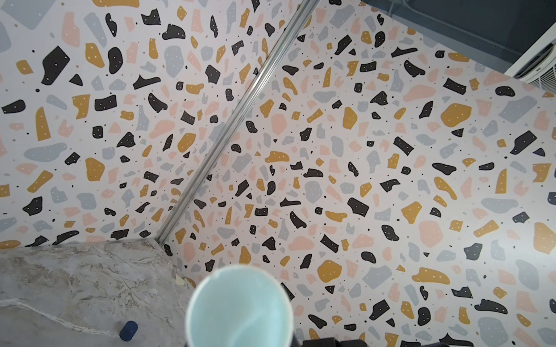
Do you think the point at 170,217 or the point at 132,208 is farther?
the point at 170,217

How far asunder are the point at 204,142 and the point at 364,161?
1.558 feet

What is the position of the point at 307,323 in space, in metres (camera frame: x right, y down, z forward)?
(0.081, 0.400, 0.669)

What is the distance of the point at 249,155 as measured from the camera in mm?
795

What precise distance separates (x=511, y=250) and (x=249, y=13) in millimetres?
810

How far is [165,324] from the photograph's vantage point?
50.6 cm

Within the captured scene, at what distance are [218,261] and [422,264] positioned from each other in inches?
22.51

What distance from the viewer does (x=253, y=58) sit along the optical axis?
0.743m

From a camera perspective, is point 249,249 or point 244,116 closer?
point 249,249

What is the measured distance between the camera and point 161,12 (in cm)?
46.3

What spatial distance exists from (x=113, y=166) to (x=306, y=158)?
20.49 inches

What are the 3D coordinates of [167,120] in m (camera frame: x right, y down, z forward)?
(-0.279, -0.122, 0.594)

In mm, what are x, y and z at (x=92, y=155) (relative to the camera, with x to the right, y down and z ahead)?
(-395, -37, 475)

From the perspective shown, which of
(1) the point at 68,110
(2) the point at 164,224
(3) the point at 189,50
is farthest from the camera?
(2) the point at 164,224

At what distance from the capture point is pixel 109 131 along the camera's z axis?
1.578 feet

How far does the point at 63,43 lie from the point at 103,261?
0.435m

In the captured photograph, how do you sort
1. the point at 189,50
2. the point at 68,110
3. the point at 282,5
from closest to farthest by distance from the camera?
the point at 68,110 < the point at 189,50 < the point at 282,5

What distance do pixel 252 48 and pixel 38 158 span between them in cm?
57.1

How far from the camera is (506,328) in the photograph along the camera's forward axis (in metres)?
0.586

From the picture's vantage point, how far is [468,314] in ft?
1.989

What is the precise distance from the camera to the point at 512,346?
1.893 ft

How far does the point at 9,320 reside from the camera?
0.999ft

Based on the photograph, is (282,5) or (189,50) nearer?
(189,50)
